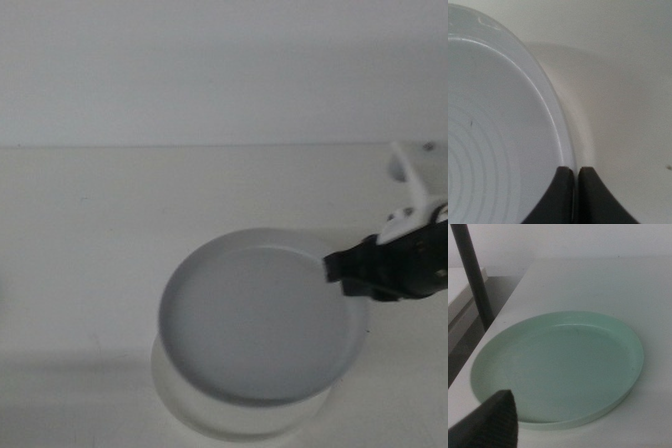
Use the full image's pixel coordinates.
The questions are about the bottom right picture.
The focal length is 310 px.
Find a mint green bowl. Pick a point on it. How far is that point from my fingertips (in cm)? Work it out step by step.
Where the fingertips would meet: pixel (613, 409), depth ≈ 11.9 cm
Mint green bowl: pixel (558, 366), depth ≈ 35.5 cm
Forward = object depth − fingertip depth = 35.5 − 11.9 = 23.6 cm
Right of the fingertips ≈ -5.5 cm
Down from the fingertips ≈ 1.3 cm
Total distance = √(forward² + right² + down²) = √(23.6² + (-5.5)² + 1.3²) = 24.3 cm
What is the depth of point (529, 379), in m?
0.34
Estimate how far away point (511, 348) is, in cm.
39.0
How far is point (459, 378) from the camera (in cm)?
34.5
